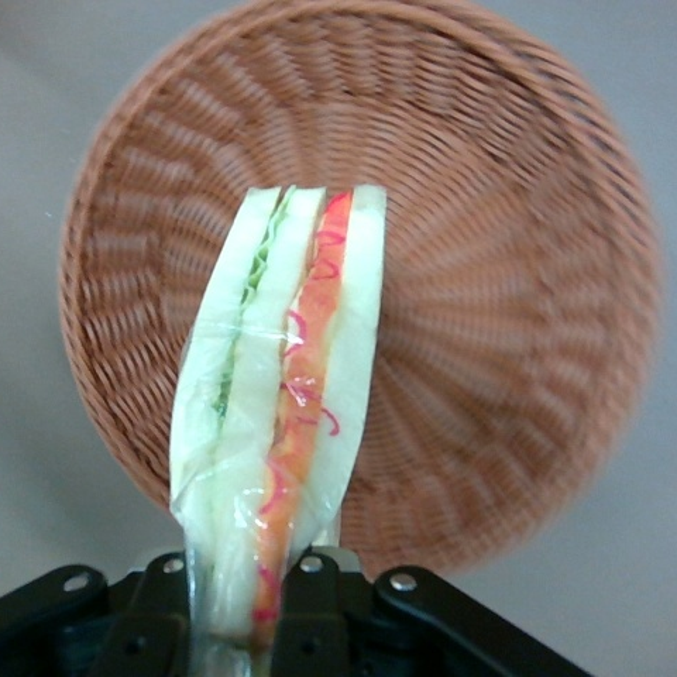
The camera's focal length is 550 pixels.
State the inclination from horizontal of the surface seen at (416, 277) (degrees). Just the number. 2
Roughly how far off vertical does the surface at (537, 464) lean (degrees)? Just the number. 33
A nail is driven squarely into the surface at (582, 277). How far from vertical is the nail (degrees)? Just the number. 57
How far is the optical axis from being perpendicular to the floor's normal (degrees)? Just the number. 77
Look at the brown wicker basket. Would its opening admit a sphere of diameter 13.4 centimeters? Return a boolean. true
